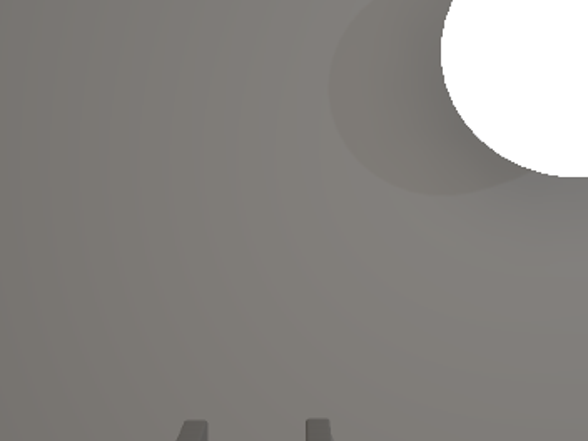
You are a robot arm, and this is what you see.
**Question:** Estimate, in the real 3D scene, the distance from the bowl @ (582, 50) to the spot at (565, 211). (in inches)
**Answer:** 2.7

**Question:** Give me the range from the camera to the bowl @ (582, 50). (in inches)
**Answer:** 7.5

**Question:** The spot at (550, 99) — depth, in inches?
**Answer:** 7.6

